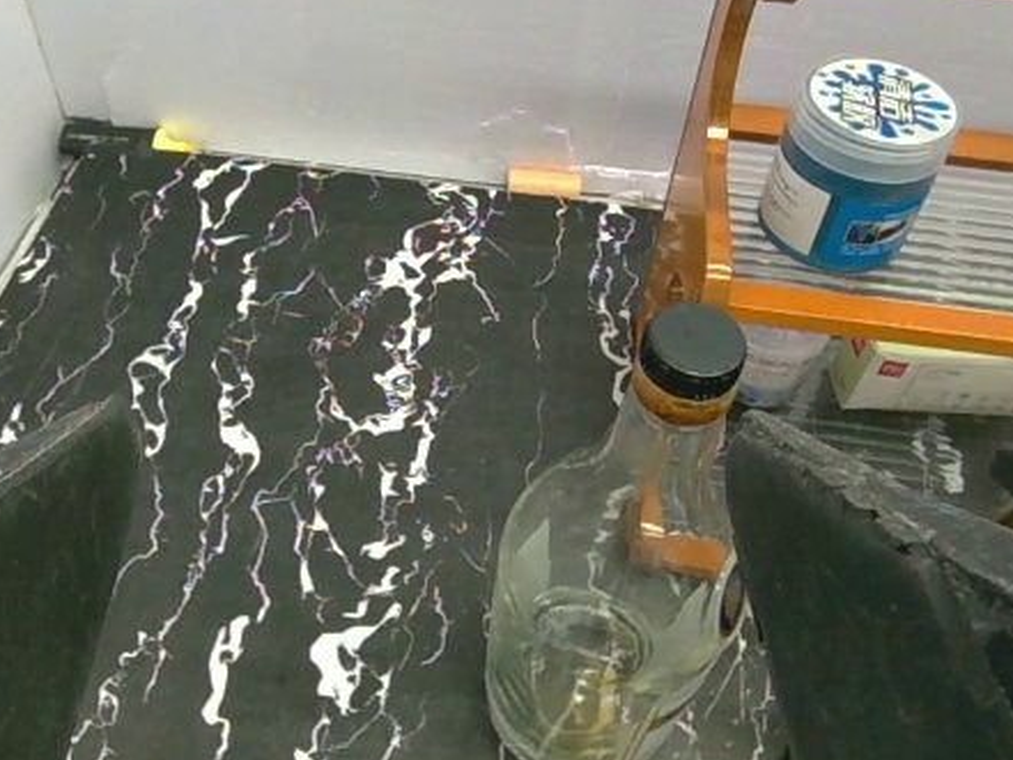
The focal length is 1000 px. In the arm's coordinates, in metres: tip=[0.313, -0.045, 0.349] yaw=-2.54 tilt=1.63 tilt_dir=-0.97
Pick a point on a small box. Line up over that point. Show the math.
Small box: pixel (924, 373)
Spot straight below the gripper: below the picture
Gap right in the picture ≈ 0.265 m
Gap up in the picture ≈ 0.240 m
Picture right, in the arm's axes = (cos(yaw), sin(yaw)) = (cos(-2.54), sin(-2.54)) = (-0.824, -0.566)
Picture up, in the arm's axes = (-sin(yaw), cos(yaw)) = (0.566, -0.824)
Move = gap right · picture right + gap up · picture up = 0.265 · (-0.824, -0.566) + 0.240 · (0.566, -0.824) = (-0.083, -0.348) m
New position = tip + move = (0.313, -0.045) + (-0.083, -0.348) = (0.230, -0.393) m
Distance to move = √((-0.083)² + (-0.348)²) = 0.358 m
Lined up before the move (within 0.02 m)? 0.358 ≥ 0.02, so no
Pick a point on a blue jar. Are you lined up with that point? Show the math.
Blue jar: pixel (857, 166)
Spot straight below the gripper: below the picture
Gap right in the picture ≈ 0.171 m
Gap up in the picture ≈ 0.220 m
Picture right, in the arm's axes = (cos(yaw), sin(yaw)) = (cos(-2.54), sin(-2.54)) = (-0.824, -0.566)
Picture up, in the arm's axes = (-sin(yaw), cos(yaw)) = (0.566, -0.824)
Move = gap right · picture right + gap up · picture up = 0.171 · (-0.824, -0.566) + 0.220 · (0.566, -0.824) = (-0.016, -0.278) m
New position = tip + move = (0.313, -0.045) + (-0.016, -0.278) = (0.297, -0.323) m
Distance to move = √((-0.016)² + (-0.278)²) = 0.278 m
Lined up (within 0.02 m)? 0.278 ≥ 0.02, so no
